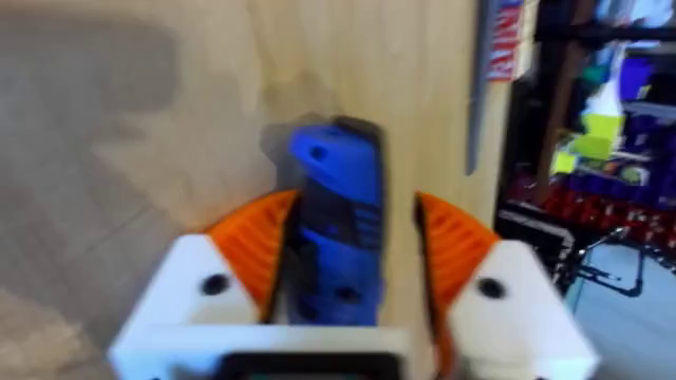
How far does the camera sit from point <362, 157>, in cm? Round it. 18 centimetres
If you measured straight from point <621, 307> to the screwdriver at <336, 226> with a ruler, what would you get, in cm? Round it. 343 centimetres
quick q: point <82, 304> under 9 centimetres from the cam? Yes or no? no
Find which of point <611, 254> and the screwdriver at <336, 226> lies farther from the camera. point <611, 254>
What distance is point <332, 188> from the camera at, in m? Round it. 0.18 metres
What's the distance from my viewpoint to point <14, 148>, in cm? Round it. 11 centimetres
